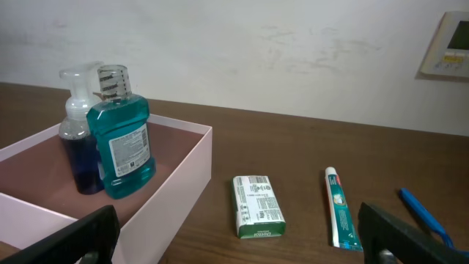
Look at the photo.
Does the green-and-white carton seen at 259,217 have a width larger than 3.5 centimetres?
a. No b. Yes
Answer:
b. Yes
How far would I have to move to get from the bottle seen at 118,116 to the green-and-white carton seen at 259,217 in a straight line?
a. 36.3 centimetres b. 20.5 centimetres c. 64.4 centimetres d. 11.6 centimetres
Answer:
b. 20.5 centimetres
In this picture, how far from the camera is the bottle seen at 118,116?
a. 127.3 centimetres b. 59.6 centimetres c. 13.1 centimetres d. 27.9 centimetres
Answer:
d. 27.9 centimetres
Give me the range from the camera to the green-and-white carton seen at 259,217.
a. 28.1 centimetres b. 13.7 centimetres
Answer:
a. 28.1 centimetres
